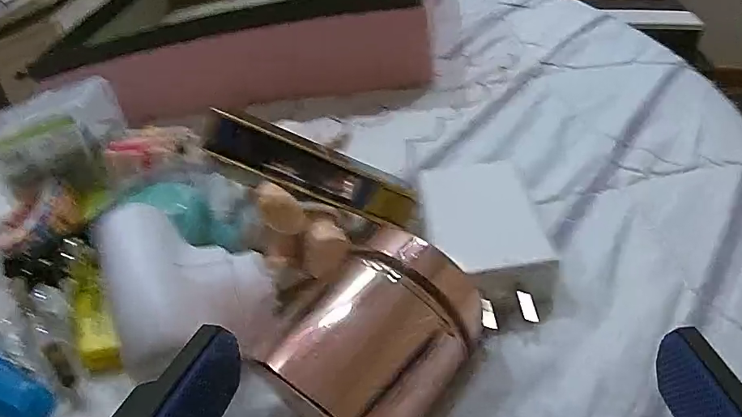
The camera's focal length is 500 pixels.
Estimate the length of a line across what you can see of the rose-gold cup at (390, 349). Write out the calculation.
Physical span ≈ 4.2 cm
Edge pixels: (313, 290), (442, 390)
Apparent span = √((442 - 313)² + (390 - 290)²) = 163 px
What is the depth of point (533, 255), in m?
0.146
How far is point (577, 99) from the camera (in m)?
0.239
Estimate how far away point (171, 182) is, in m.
0.181
